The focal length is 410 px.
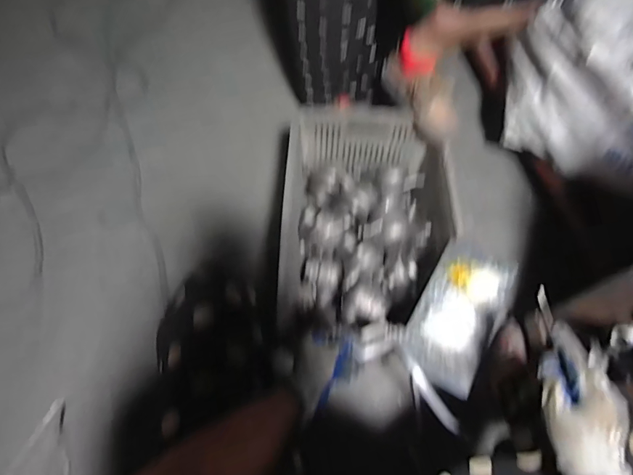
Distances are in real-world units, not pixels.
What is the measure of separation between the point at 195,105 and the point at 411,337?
2.945ft

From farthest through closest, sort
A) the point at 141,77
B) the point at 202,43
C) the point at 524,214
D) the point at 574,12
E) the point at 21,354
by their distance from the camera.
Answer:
the point at 202,43
the point at 141,77
the point at 524,214
the point at 21,354
the point at 574,12

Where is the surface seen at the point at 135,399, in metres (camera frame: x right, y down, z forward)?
(-0.374, 0.334, 0.840)

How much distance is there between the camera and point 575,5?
72.6cm

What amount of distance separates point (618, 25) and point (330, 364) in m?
0.72

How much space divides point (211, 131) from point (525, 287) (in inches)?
36.80

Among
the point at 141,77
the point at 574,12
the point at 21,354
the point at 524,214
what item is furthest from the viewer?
the point at 141,77

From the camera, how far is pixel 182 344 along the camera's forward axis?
1.550 feet

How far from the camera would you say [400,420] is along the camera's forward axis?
2.731ft

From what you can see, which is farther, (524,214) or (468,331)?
(524,214)

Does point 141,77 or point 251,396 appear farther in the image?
point 141,77

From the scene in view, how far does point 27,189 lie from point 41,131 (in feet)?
0.64

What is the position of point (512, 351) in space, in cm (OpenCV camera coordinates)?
(40.4, 23.4, 83.8)

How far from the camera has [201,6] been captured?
4.684 ft

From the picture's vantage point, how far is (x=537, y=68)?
0.88 metres

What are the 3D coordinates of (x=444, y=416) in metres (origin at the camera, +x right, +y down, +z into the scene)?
(0.179, 0.251, 0.569)

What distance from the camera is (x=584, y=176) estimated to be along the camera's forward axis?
2.878 feet

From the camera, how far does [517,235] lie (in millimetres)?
1050

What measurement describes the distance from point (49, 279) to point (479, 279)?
0.94 m

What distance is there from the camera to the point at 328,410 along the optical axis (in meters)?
0.87

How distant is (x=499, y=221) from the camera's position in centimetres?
106.1

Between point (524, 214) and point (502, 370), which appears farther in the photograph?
point (524, 214)

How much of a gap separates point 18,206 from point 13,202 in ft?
0.06
